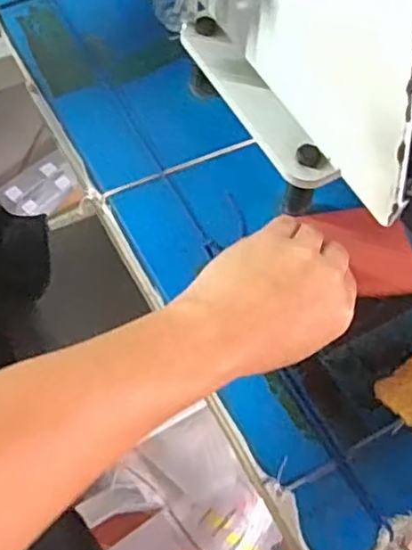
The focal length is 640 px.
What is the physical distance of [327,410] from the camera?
0.432 meters

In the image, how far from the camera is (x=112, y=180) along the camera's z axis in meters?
0.526

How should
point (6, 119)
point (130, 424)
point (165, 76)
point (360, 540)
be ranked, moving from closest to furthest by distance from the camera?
point (130, 424) < point (360, 540) < point (165, 76) < point (6, 119)

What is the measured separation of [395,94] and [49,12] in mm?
420

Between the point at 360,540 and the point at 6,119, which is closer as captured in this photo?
the point at 360,540

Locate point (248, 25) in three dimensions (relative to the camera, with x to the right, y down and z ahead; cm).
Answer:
(3.0, -17.3, 42.9)

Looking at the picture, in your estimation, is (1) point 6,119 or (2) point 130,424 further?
(1) point 6,119

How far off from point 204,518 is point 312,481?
686mm

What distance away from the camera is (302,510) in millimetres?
403

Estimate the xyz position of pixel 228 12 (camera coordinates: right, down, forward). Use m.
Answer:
(0.016, -0.191, 0.451)

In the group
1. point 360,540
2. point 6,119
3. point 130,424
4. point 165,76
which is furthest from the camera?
point 6,119

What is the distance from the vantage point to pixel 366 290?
47.5cm

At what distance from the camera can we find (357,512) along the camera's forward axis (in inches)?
15.75

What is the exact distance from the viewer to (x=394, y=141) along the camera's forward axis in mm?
335

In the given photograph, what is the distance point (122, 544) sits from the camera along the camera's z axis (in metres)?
1.040

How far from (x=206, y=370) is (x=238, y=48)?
0.244 meters

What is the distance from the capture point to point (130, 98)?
22.26 inches

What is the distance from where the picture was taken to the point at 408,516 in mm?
405

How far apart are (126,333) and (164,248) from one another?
0.589 ft

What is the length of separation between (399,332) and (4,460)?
11.39 inches

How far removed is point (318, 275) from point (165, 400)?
4.55 inches

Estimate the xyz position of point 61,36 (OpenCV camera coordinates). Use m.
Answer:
(-0.137, -0.229, 0.602)
